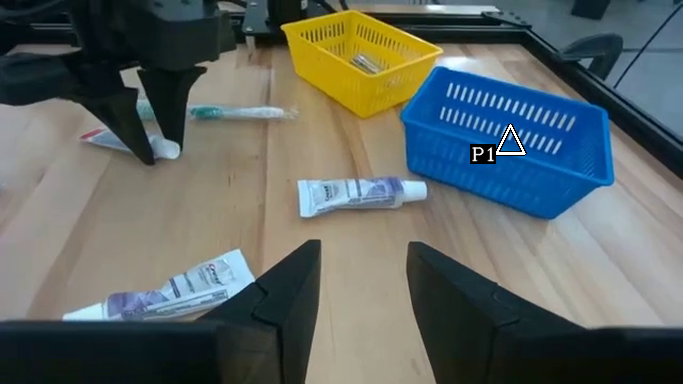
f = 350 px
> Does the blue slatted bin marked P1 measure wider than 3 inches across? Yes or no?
Yes.
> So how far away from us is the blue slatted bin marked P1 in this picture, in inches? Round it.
About 13 inches.
